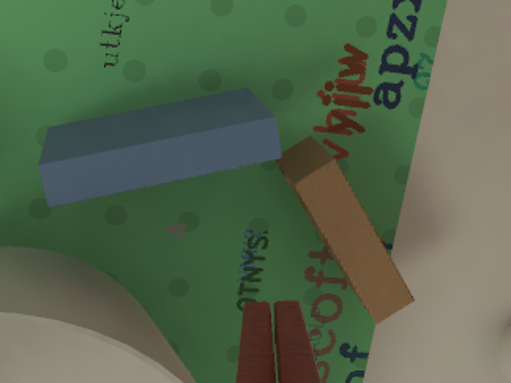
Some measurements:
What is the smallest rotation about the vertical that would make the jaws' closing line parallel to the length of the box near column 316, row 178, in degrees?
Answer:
62
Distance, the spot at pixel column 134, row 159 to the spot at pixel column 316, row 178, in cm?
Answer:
10.3
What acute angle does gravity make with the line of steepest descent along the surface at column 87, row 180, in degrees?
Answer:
90
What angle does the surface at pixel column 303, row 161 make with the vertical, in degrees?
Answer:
0
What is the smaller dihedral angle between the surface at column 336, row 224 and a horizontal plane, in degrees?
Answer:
0
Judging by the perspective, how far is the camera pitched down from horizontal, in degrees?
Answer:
67
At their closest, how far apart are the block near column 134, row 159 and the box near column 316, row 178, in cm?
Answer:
2.5
